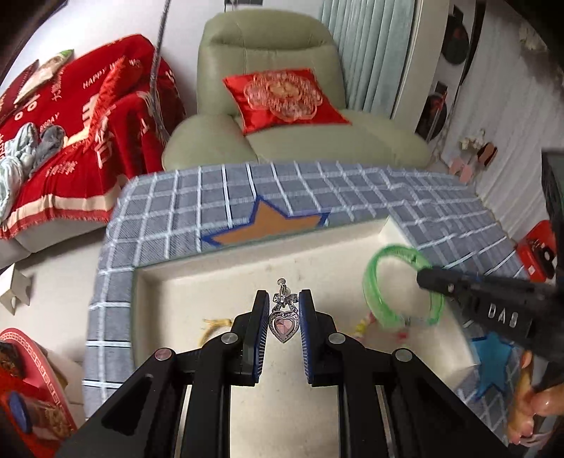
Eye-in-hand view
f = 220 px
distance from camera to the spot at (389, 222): 0.24 meters.
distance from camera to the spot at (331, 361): 0.07 meters.
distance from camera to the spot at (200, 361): 0.06 meters.
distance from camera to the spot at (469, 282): 0.11 meters.
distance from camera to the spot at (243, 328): 0.09 meters.
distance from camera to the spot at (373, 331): 0.18 meters.
